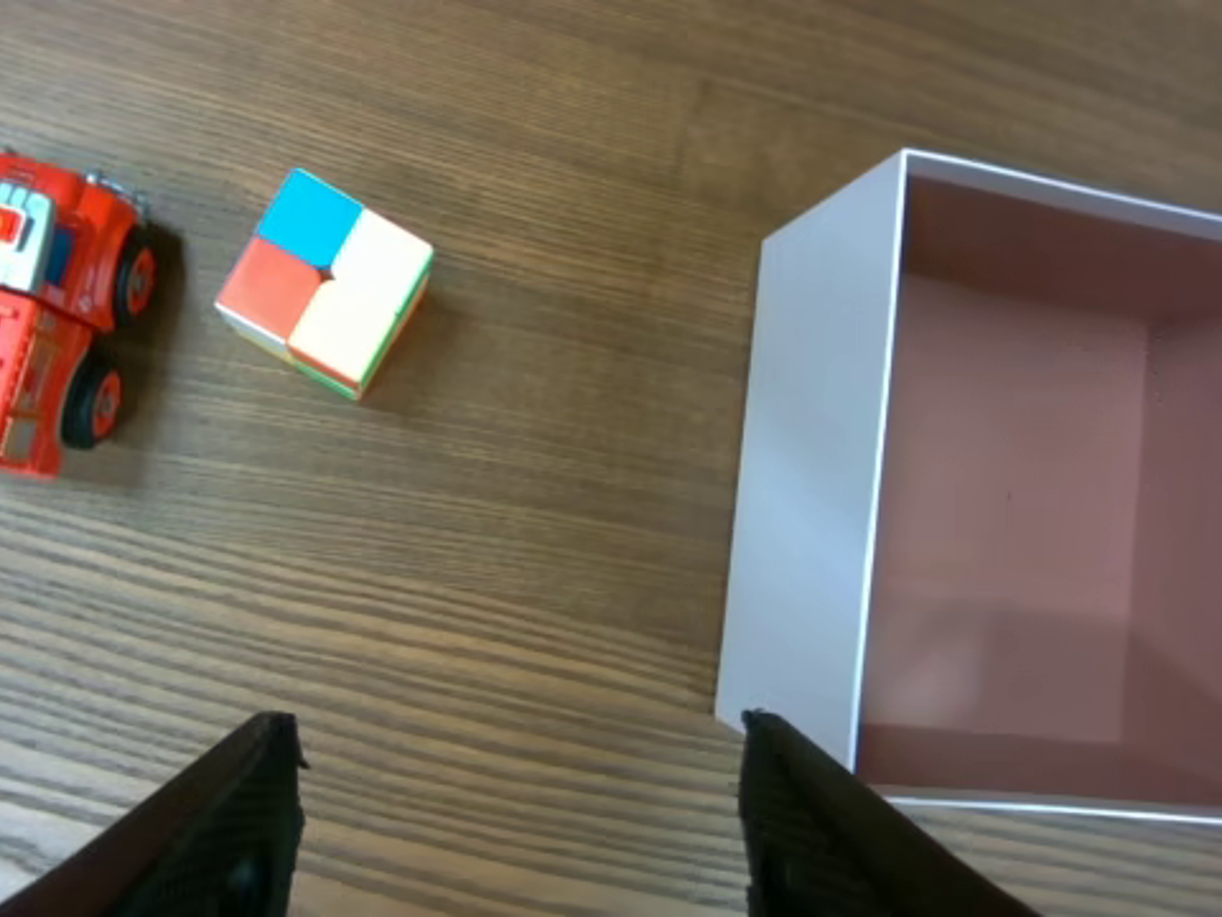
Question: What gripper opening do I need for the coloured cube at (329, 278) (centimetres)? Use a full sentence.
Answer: The coloured cube at (329, 278) measures 5.0 centimetres across.

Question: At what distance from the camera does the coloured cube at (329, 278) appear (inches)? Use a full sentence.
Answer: The z-distance from the camera to the coloured cube at (329, 278) is 9.9 inches.

